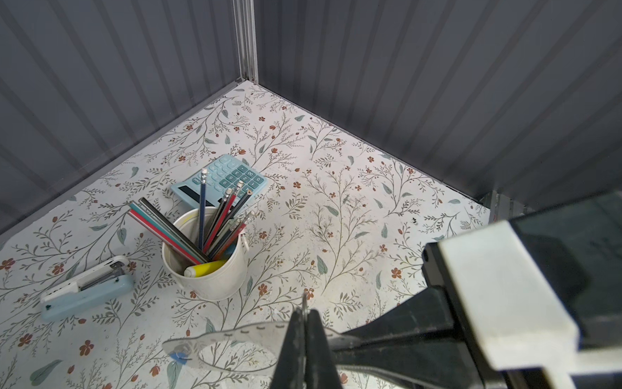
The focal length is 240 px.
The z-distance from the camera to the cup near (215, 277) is 29.4 cm.
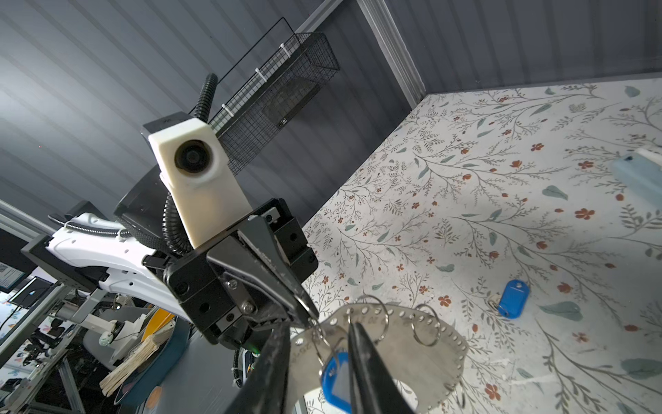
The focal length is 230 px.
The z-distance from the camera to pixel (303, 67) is 64.2 cm.
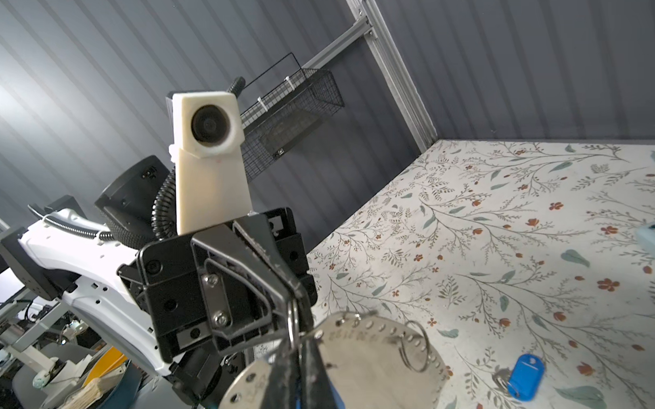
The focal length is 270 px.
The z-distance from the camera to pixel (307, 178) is 79.2 cm.
